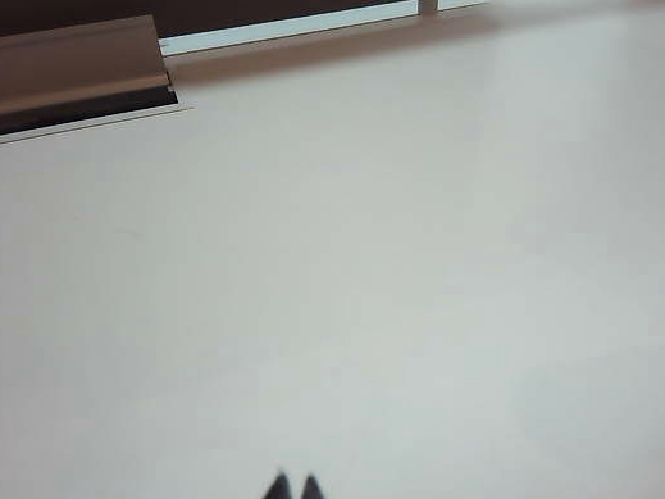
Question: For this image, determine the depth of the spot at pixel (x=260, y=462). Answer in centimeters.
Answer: 23.1

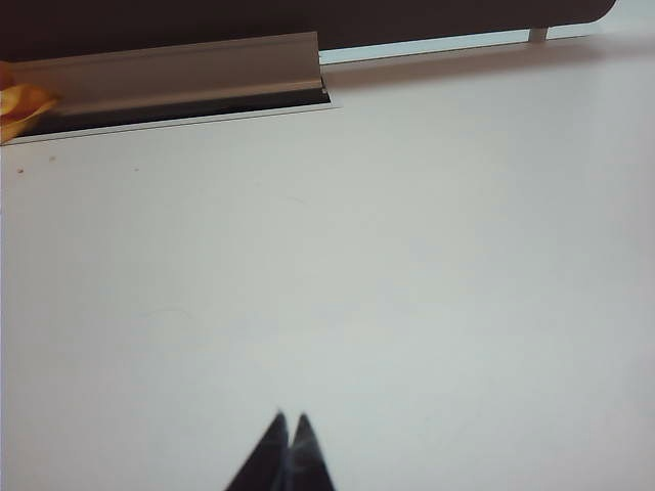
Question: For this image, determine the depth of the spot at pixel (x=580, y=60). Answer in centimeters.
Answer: 59.7

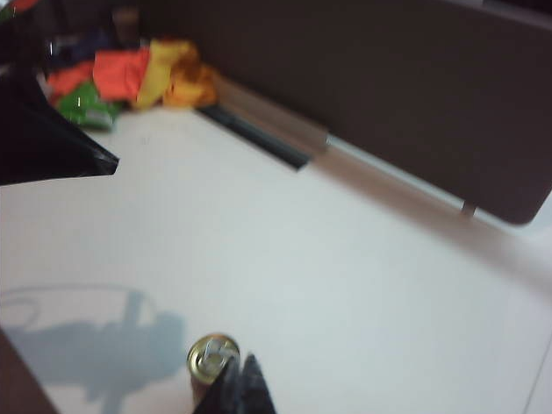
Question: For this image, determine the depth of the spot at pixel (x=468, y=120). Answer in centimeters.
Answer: 68.8

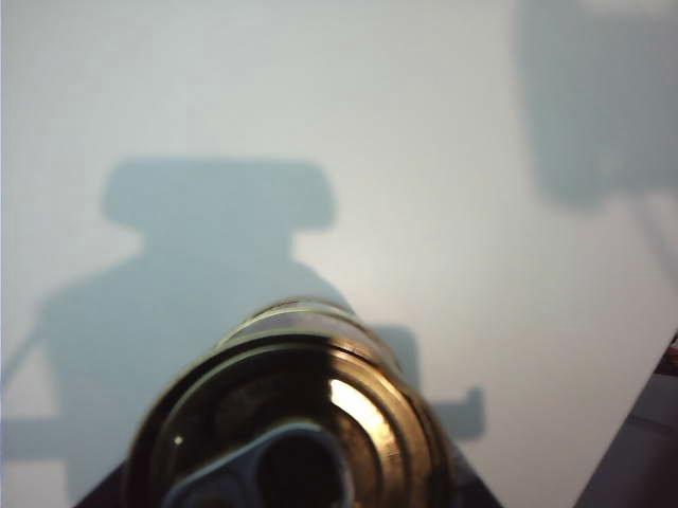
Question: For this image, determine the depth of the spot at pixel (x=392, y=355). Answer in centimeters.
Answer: 18.6

